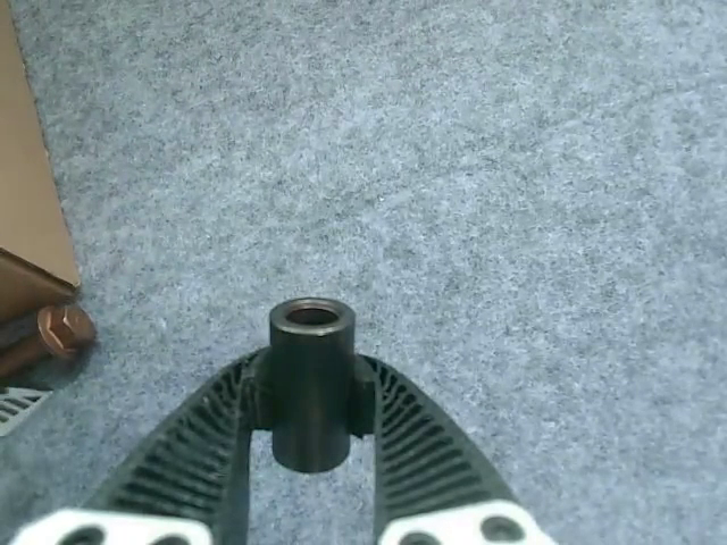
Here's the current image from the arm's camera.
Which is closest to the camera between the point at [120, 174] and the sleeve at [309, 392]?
Should be the sleeve at [309, 392].
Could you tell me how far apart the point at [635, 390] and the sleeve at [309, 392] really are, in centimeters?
Around 10.4cm.
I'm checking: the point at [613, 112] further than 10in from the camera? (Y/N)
N
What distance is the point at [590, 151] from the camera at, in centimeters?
It's roughly 18.4cm from the lens.
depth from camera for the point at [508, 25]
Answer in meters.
Close to 0.208m.
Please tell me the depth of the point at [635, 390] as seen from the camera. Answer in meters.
Maybe 0.155m.
